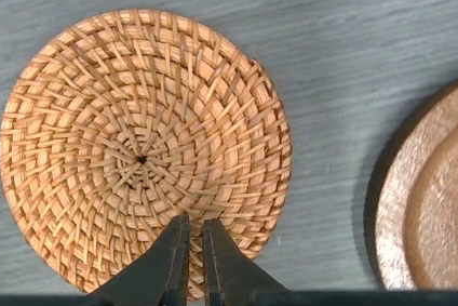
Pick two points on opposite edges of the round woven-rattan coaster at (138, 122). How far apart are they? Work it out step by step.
Real size ≈ 10.5 cm
Edges: (0, 143), (289, 161)
Size in pixels = √((289 − 0)² + (161 − 143)²) = 290 px
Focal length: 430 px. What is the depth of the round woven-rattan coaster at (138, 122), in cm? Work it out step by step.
Distance from the camera = focal length × real size ÷ size in pixels = 430 × 10.5 ÷ 290 = 15.6 cm
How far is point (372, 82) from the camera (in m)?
0.145
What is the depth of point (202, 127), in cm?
14.6
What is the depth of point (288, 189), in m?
0.153
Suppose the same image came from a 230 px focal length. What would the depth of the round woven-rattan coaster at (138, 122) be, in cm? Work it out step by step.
Distance from the camera = focal length × real size ÷ size in pixels = 230 × 10.5 ÷ 290 = 8.3 cm
